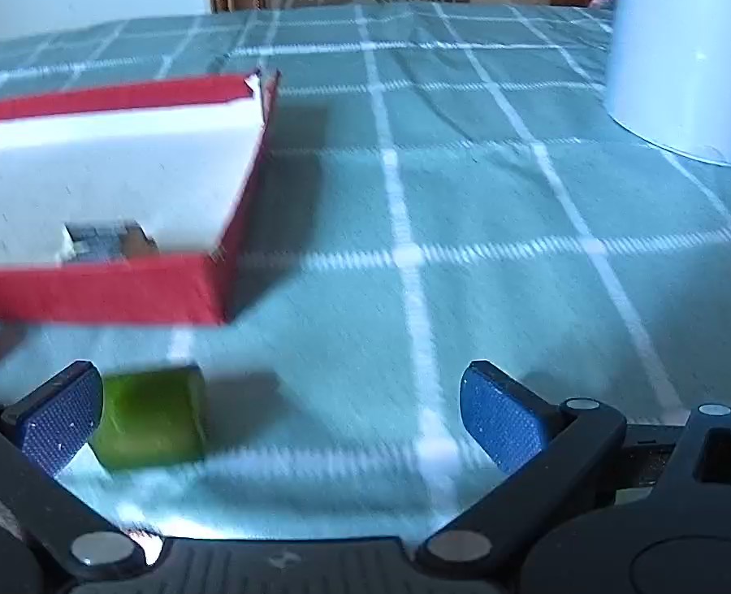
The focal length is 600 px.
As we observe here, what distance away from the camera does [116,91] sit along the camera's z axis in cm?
34.9

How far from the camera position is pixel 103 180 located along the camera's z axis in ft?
1.042

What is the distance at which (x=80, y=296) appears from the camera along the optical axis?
214mm

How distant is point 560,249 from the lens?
10.64 inches

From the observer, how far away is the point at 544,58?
1.588 ft

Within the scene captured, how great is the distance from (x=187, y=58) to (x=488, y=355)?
413mm

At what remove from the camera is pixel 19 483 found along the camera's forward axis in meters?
0.065

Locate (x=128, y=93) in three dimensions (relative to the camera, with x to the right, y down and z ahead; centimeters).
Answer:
(-15.0, -12.8, 35.1)

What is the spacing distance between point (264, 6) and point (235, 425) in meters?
0.819

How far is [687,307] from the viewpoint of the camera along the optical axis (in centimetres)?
23.6

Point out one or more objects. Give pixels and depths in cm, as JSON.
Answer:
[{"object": "tray", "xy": [29, 284], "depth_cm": 20.8}, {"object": "green checked cloth", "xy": [533, 252], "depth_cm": 26.9}]

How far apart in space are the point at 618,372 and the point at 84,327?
0.209m

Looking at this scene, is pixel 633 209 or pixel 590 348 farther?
pixel 633 209

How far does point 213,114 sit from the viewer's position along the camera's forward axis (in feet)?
1.178

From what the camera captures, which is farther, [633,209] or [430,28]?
[430,28]

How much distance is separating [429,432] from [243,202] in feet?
0.412

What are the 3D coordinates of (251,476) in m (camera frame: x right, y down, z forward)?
(-0.034, 0.056, 0.180)

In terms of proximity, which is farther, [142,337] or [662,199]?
[662,199]
